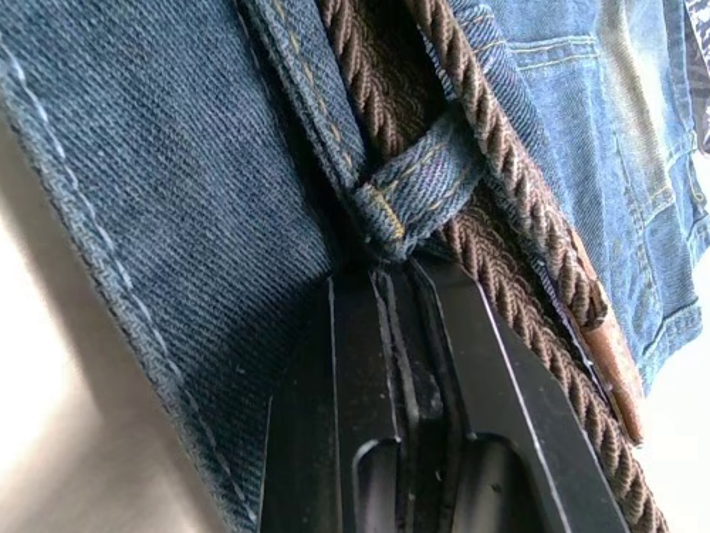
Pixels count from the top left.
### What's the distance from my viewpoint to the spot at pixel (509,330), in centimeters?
~7.4 cm

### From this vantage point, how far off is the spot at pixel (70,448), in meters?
~0.080 m

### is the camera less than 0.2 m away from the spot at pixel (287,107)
Yes

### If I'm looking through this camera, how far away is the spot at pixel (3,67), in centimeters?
~6.5 cm

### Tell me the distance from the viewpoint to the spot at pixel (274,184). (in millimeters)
~89 mm

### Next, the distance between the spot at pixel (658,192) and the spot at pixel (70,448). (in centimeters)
~30.6 cm

